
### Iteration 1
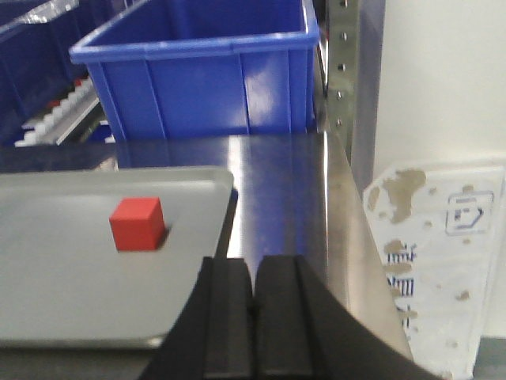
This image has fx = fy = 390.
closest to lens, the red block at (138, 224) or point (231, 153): red block at (138, 224)

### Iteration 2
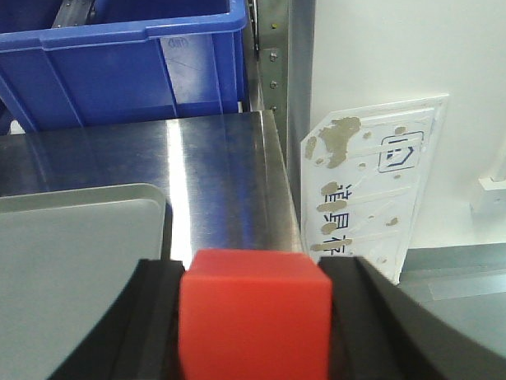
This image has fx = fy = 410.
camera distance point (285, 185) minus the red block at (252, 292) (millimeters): 354
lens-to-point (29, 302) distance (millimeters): 365
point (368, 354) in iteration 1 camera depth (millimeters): 75

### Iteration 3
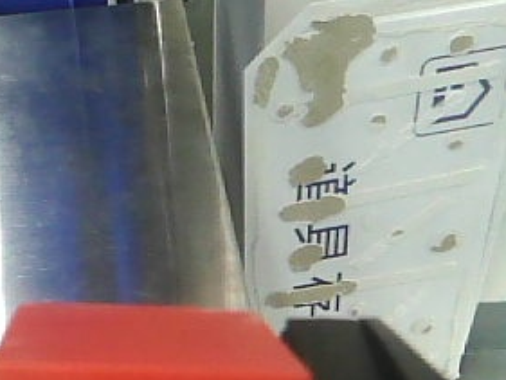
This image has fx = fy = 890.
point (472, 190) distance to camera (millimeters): 1060
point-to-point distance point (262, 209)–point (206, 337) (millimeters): 949
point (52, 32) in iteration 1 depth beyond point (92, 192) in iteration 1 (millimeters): 311
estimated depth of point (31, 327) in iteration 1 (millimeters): 294

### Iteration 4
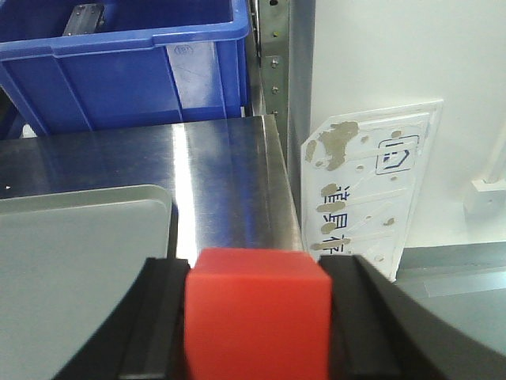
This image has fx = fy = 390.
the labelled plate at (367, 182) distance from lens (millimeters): 965
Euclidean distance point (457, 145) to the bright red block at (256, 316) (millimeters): 1003
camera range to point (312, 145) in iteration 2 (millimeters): 900
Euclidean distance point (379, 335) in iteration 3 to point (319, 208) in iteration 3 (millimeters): 919
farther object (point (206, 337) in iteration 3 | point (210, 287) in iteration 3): point (210, 287) in iteration 3
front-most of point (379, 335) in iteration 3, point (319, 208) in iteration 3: point (379, 335) in iteration 3
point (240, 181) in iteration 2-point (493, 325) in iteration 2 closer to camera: point (240, 181) in iteration 2
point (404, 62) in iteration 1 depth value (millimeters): 757
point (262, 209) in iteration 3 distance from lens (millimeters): 1048
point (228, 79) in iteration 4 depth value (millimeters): 537
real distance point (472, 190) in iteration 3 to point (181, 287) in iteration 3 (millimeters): 731
